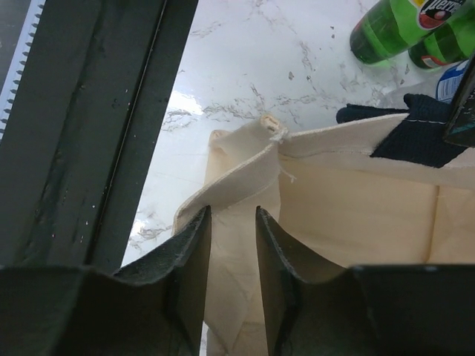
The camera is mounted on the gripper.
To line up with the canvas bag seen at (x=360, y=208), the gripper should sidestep right.
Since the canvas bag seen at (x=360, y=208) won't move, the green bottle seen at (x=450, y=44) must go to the left in the image to meet it.
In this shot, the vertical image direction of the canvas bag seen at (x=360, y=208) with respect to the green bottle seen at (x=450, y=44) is down.
